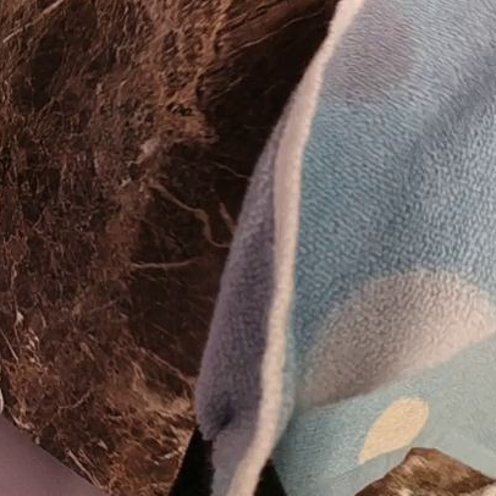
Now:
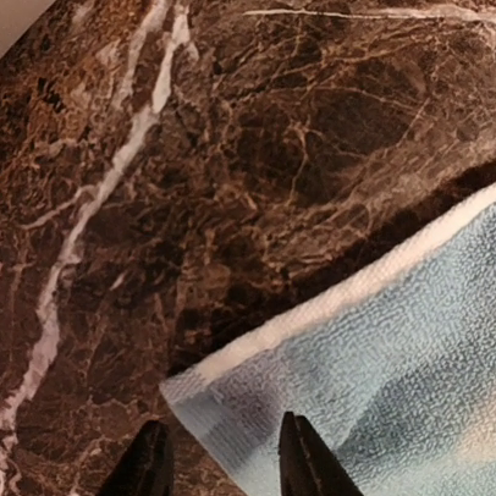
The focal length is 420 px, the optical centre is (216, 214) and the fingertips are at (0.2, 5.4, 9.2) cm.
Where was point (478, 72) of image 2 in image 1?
[83, 15]
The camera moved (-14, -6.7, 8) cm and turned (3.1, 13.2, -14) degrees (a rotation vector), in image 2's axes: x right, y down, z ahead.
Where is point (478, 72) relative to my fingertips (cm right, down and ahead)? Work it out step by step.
Match in image 1: (83, 15)
Lens distortion: too large to triangulate
Depth ≈ 8.3 cm
Right of the camera ≈ 6.3 cm
Down from the camera ≈ -3.4 cm
Offset = (right, down, depth) - fingertips = (6.3, -3.4, 8.3) - (0.2, 5.4, 9.2) = (6.1, -8.8, -0.9) cm
Would closing now pinch that exact spot? no
